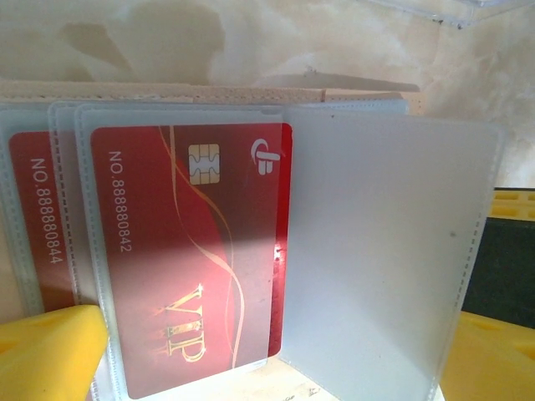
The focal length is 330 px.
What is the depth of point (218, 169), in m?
0.092
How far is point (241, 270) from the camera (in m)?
0.105
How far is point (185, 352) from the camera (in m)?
0.105
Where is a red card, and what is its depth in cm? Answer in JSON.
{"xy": [190, 200], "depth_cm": 9.1}
